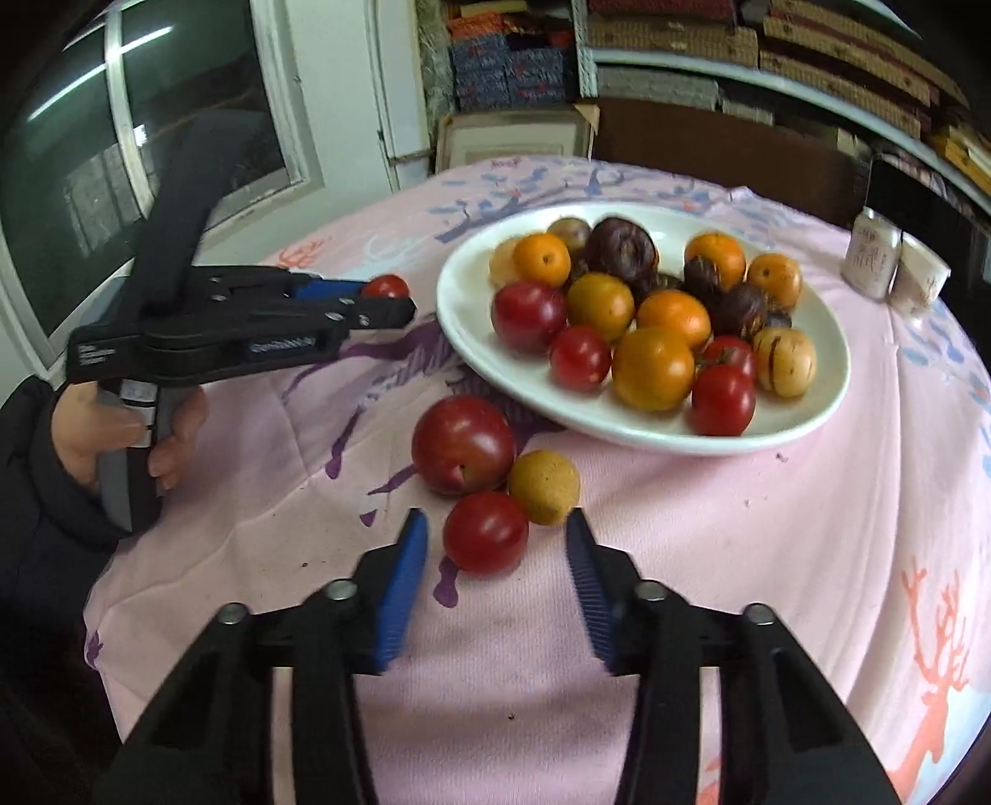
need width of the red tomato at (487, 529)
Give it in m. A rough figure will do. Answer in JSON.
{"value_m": 0.03}
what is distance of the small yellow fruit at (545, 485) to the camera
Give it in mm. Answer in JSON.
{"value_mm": 133}
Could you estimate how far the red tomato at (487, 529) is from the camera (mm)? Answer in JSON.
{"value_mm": 121}
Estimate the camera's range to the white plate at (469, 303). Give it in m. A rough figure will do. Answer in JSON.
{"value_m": 0.22}
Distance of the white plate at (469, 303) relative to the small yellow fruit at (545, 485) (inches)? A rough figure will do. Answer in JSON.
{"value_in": 5}
